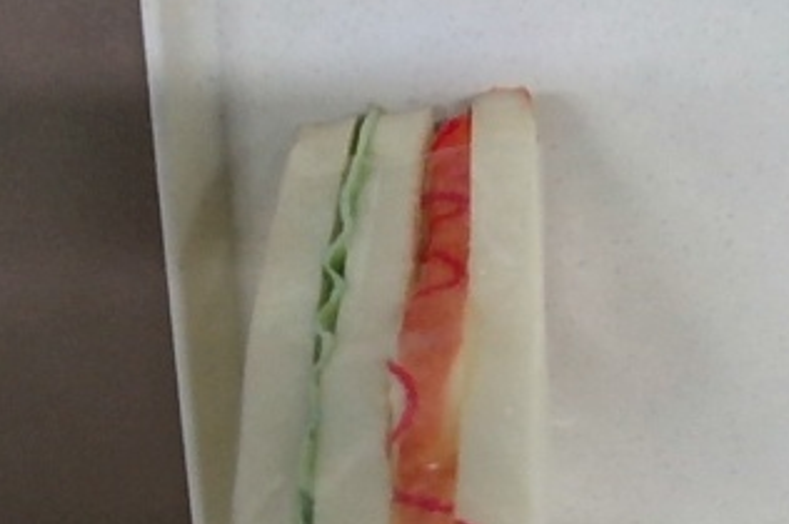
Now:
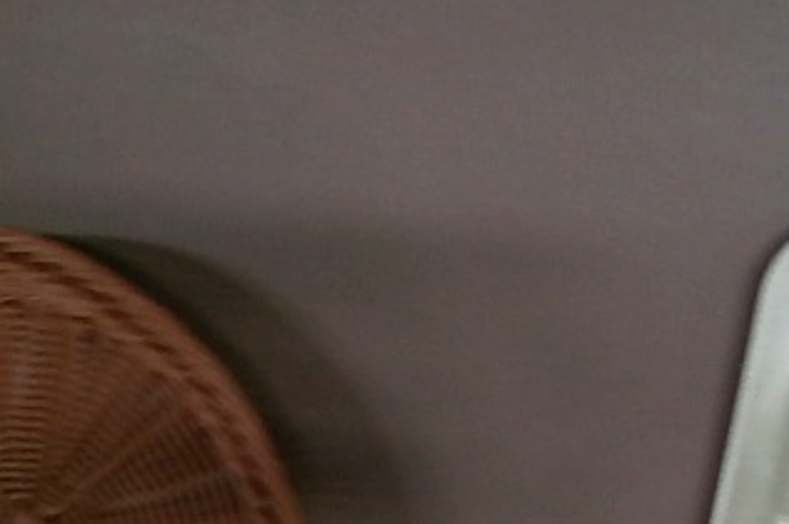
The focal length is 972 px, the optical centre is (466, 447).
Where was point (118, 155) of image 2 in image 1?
out of view
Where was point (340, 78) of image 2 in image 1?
out of view
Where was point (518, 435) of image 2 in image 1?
out of view
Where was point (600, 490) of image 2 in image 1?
[9, 441]
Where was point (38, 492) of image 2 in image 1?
out of view
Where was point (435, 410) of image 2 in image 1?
out of view
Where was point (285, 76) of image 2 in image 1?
out of view
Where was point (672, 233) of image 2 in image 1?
out of view
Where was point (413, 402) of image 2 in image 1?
out of view
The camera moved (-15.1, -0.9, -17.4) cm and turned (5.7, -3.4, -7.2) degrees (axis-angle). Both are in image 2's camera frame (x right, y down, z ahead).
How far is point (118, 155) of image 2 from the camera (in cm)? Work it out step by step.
Same point in image 1: out of view, so can't triangulate
Depth ≈ 40.3 cm
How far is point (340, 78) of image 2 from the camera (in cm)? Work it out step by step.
Same point in image 1: out of view, so can't triangulate
Depth ≈ 37.8 cm
